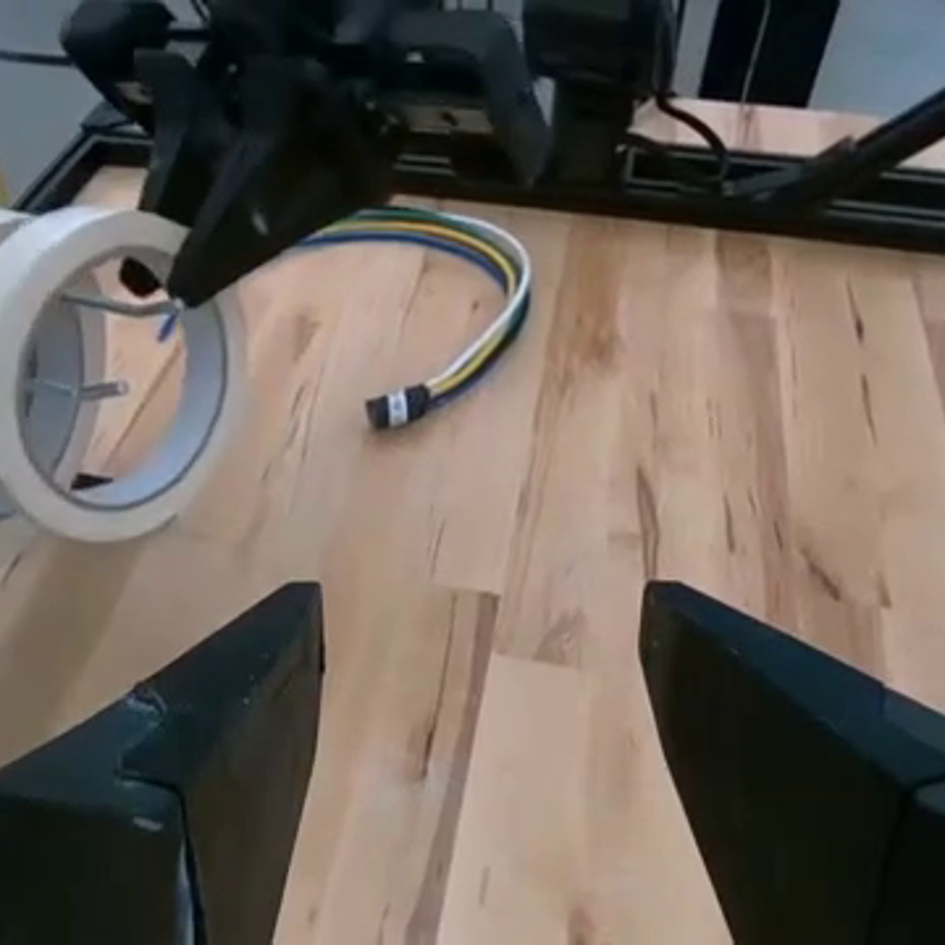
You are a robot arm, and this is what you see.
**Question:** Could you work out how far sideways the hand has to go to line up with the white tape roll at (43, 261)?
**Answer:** Laterally, the white tape roll at (43, 261) lies away from the gripper tips by 11.5 cm left.

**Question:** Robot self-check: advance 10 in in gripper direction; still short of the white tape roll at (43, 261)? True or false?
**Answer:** False

